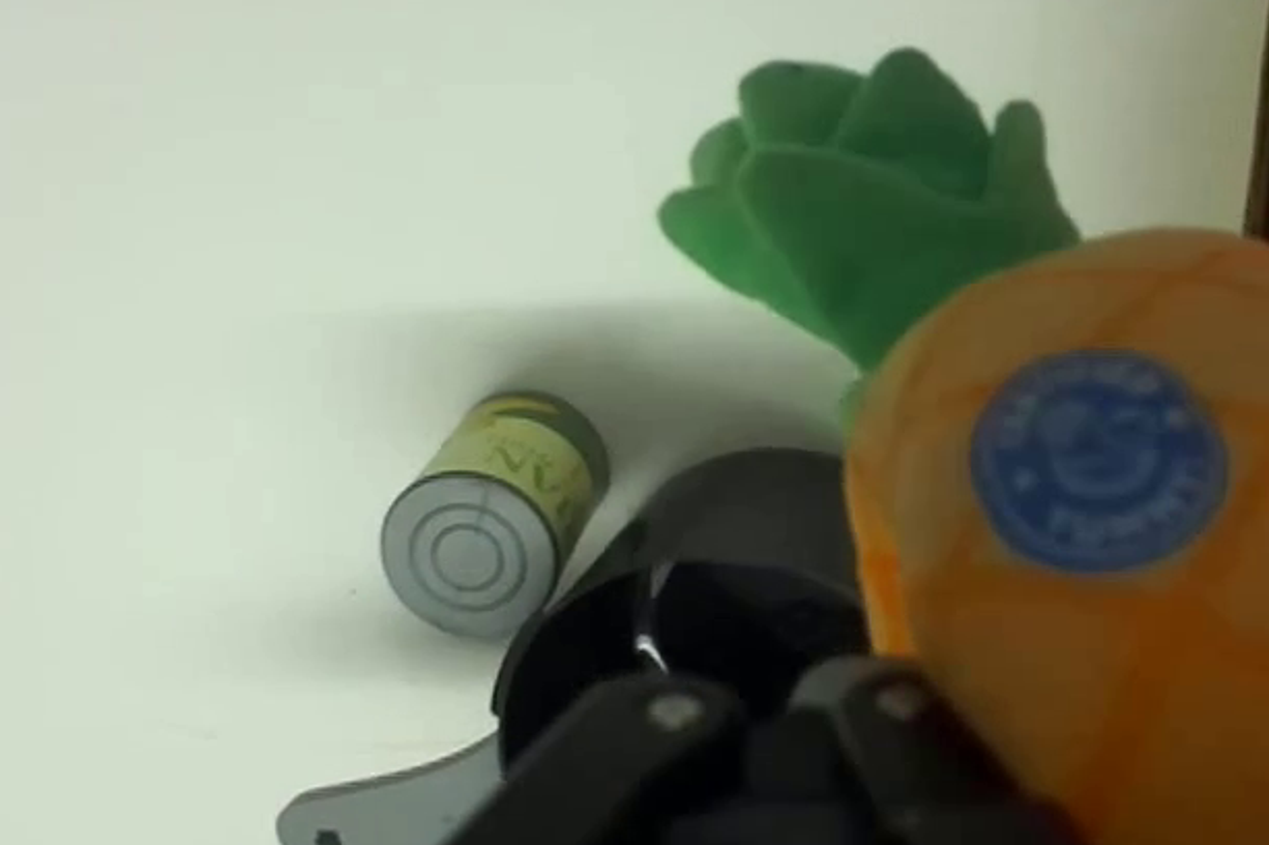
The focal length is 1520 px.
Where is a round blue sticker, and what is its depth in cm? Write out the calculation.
Location: (1096, 435)
Edge pixels: (971, 461), (1226, 461)
Size in the image = 1226 - 971 = 255 px
Real size: about 2.1 cm
Distance = focal length * real size / size in the image = 1520 * 2.1 / 255 = 12.5 cm
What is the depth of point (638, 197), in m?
0.390
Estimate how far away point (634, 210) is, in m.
0.391
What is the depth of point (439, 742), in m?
0.455
